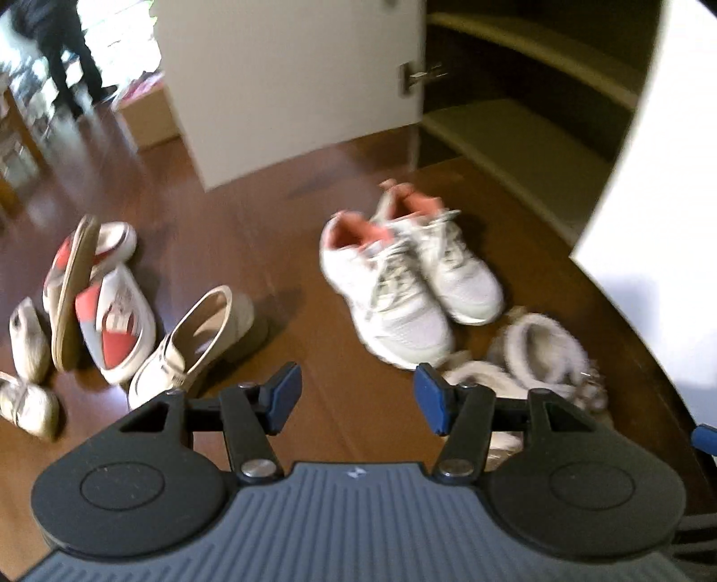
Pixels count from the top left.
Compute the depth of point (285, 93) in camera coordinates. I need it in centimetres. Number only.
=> 43.0
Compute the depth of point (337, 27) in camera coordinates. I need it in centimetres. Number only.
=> 37.5
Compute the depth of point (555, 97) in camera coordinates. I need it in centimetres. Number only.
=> 53.3
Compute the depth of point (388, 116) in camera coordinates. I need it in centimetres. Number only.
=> 54.4
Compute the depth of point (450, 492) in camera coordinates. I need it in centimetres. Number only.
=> 5.3
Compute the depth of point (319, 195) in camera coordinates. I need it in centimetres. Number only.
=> 60.2
